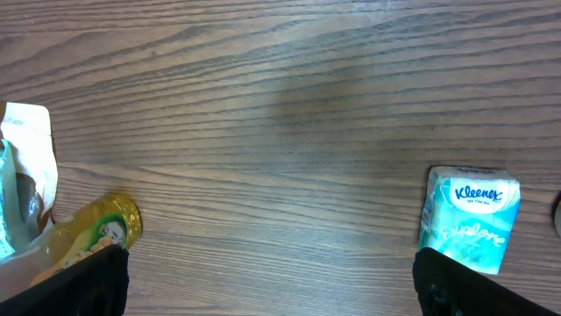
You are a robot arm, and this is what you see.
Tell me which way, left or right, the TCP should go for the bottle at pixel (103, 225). left
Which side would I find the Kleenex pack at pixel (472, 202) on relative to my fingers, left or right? right
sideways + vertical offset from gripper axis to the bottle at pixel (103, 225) left 0.156 m; down 0.088 m
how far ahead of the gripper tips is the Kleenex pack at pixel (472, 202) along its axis 0.087 m
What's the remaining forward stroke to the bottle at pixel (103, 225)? 0.130 m
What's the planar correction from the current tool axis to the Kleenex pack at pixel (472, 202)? right 0.128 m; down 0.034 m
